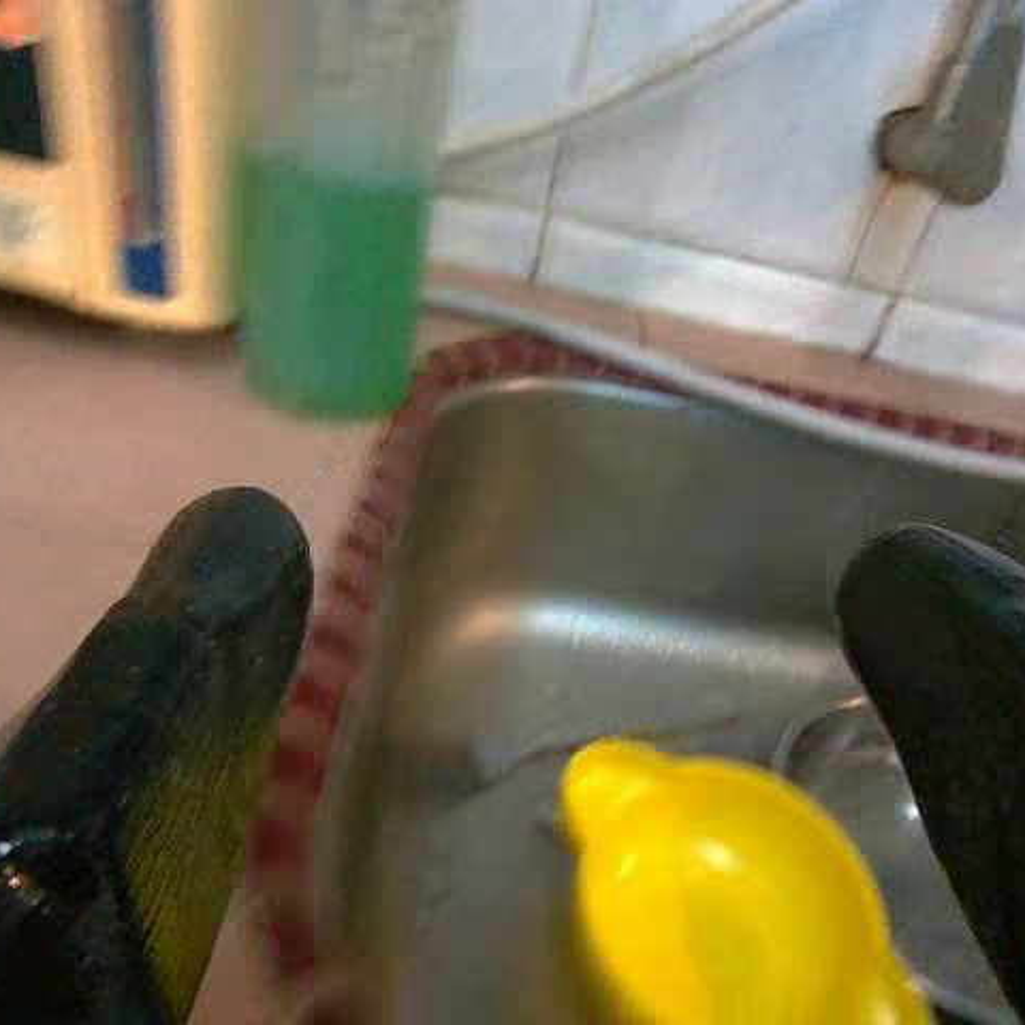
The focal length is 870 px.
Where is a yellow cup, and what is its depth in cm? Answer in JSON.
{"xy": [729, 906], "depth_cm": 30.7}
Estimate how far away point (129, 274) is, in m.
0.28
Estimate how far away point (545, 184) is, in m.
0.43
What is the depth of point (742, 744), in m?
0.43
